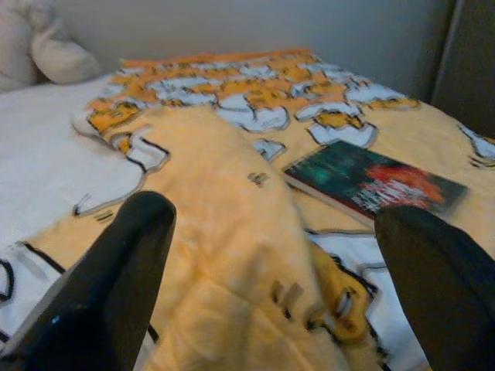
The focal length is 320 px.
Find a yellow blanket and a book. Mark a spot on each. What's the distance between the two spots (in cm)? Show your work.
Yellow blanket: pixel (251, 297), depth ≈ 27.7 cm
Book: pixel (358, 181), depth ≈ 42.4 cm
Difference across the image ≈ 17.8 cm
Depth difference = 42.4 - 27.7 = 14.7 cm
Straight-line distance = √(difference across the image² + depth difference²) = √(17.8² + 14.7²) = 23.1 cm
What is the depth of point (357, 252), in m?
0.346
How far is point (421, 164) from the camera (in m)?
0.465
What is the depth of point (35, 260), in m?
0.357
